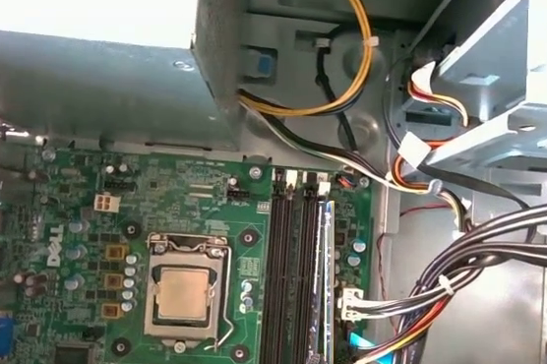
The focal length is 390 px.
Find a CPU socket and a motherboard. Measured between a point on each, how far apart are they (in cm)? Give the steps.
CPU socket: at (188, 267), depth ≈ 24.9 cm
Motherboard: at (143, 263), depth ≈ 25.0 cm
Gap in the image plane ≈ 3.0 cm
Depth gap = 25.0 − 24.9 = 0.1 cm
Distance = √(gap in the image plane² + depth gap²) = √(3.0² + 0.1²) = 3.0 cm
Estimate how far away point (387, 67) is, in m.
0.281
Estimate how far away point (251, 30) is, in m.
0.273
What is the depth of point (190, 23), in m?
0.117
